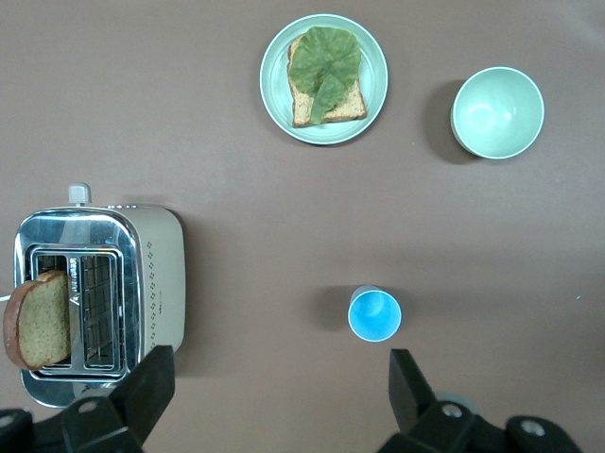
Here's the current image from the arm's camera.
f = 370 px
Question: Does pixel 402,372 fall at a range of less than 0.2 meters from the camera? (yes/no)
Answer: Yes

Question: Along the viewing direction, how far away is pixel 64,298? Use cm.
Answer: Roughly 44.6 centimeters from the viewpoint.

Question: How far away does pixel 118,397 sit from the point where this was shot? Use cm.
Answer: Its depth is about 11.6 centimeters.

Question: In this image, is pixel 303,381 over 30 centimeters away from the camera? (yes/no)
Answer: Yes

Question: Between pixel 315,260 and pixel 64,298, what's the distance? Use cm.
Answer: It comes to 35.6 centimeters.

